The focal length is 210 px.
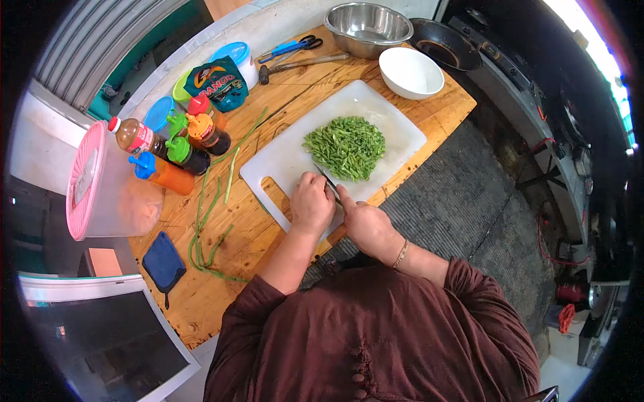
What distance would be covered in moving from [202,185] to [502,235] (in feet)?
6.218

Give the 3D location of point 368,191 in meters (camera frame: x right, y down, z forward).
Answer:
(0.092, -0.012, 0.439)

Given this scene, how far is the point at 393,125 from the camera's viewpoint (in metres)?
0.460

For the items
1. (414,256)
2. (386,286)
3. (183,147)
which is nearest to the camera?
(386,286)

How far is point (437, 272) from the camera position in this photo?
298 mm

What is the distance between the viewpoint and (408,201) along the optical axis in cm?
124.7

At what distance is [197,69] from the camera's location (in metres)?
0.318

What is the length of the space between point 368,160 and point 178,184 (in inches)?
18.09

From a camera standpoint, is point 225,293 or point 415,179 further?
point 415,179

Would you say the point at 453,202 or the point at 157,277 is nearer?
the point at 157,277

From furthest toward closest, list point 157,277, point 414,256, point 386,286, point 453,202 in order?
point 453,202
point 157,277
point 414,256
point 386,286

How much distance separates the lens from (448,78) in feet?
1.666

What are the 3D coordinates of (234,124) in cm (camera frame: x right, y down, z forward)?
(-24.8, -19.7, 49.4)

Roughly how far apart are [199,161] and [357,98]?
44.2 cm

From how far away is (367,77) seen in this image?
0.506 metres

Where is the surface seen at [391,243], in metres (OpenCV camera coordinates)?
(0.109, 0.077, 0.324)

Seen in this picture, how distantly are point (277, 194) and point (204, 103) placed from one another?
0.286 m

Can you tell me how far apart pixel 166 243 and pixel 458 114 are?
0.896 m

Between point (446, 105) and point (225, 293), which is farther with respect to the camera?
point (446, 105)

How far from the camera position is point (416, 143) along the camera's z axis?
1.490ft

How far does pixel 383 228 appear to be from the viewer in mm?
340

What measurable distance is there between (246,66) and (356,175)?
0.403m

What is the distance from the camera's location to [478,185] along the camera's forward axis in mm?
1247
